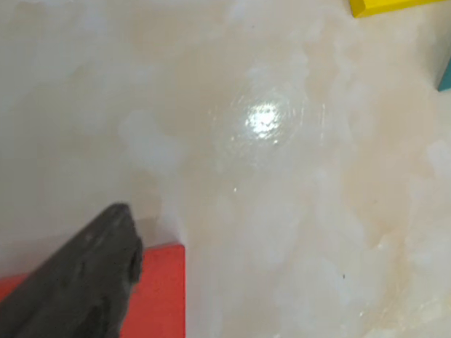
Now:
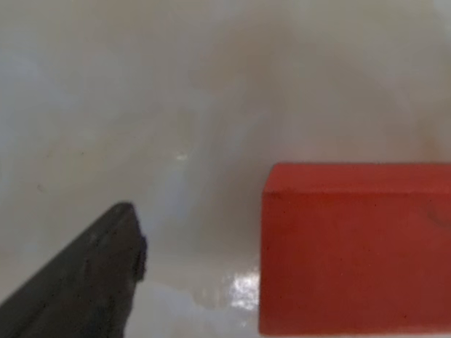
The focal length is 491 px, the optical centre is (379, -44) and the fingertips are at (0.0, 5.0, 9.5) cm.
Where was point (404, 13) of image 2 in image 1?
[96, 143]
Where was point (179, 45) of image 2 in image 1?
out of view
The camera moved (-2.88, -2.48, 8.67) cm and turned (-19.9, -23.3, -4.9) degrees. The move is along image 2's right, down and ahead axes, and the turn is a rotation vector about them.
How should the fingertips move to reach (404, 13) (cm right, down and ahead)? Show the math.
Match in image 1: (96, 143)
Lens distortion: small
With the camera's turn undone = (96, 143) rotated by (19.9, 23.3, 4.9) degrees = (326, -62)
Shift in x = 326 - 404 = -78 px
Pixels from centre = 326 - 379 = -53 px
Depth = (focal length · move right - pixels from centre · move ahead) / shift = (491 · (-2.88) - (-53) · 8.67) / (-78) = (-1414.08 - (-459.51)) / (-78) = -954.57 / (-78) = 12.2 cm
Right of the camera = (x - centre x) · depth / focal length = (404 - 379) · 12.2 / 491 = 0.6 cm
Down from the camera = (y - centre y) · depth / focal length = (13 - (-44)) · 12.2 / 491 = 1.4 cm
From the fingertips = (right, down, depth) - fingertips = (0.6, 1.4, 12.2) - (0.0, 5.0, 9.5) = (0.6, -3.6, 2.7) cm
If I closed now, would that point be between the fingertips? no
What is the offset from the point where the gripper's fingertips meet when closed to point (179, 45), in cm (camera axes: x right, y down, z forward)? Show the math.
Match in image 1: out of view, so can't triangulate
Depth ≈ 11.8 cm
Right of the camera = (x - centre x) · depth / focal length = (179 - 379) · 11.8 / 491 = -4.8 cm
Down from the camera = (y - centre y) · depth / focal length = (45 - (-44)) · 11.8 / 491 = 2.1 cm
From the fingertips = (right, down, depth) - fingertips = (-4.8, 2.1, 11.8) - (0.0, 5.0, 9.5) = (-4.8, -2.9, 2.3) cm
If I closed now, would that point be between the fingertips? no
